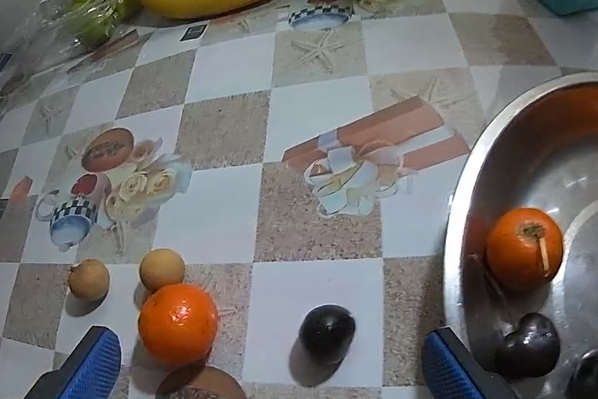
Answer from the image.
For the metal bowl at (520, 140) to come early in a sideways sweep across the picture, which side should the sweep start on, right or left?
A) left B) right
B)
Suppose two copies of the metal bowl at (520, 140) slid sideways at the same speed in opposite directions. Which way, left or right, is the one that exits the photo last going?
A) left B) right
A)
